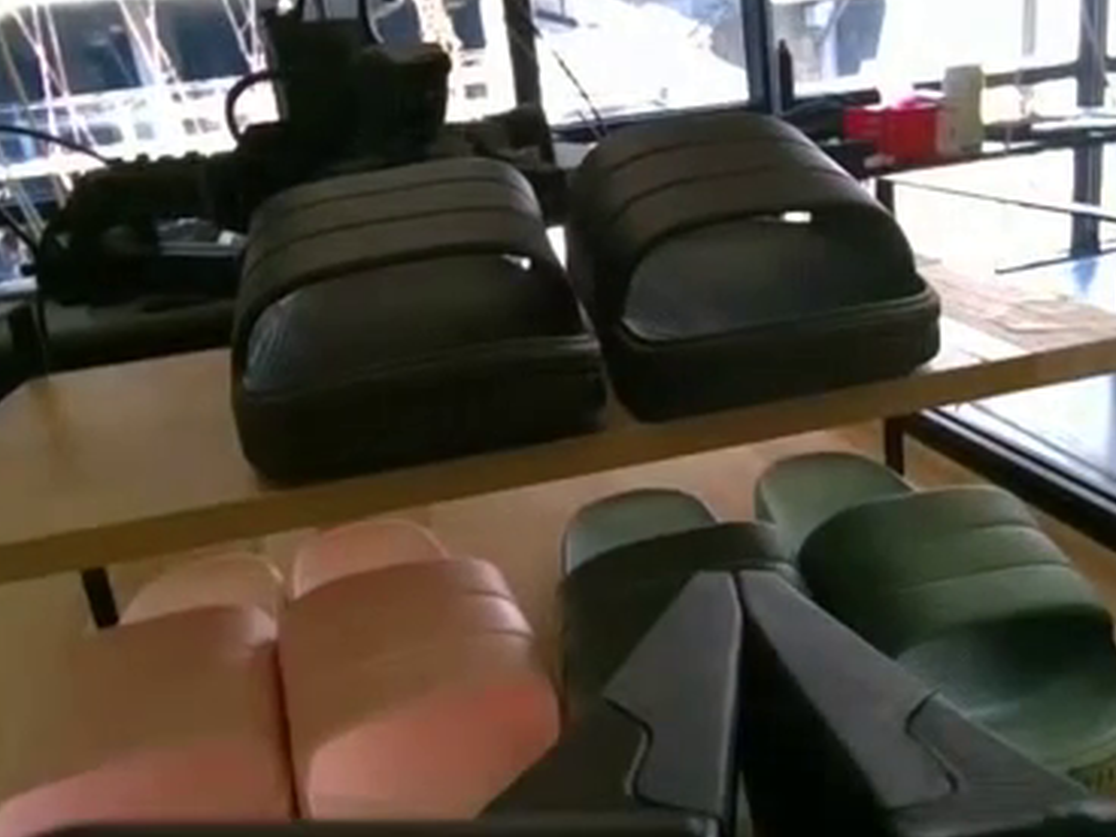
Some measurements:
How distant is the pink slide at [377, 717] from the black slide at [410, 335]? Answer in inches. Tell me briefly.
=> About 5.1 in.
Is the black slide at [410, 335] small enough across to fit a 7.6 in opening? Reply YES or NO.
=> YES
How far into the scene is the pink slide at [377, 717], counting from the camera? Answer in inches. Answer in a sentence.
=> It's about 12.4 in away.
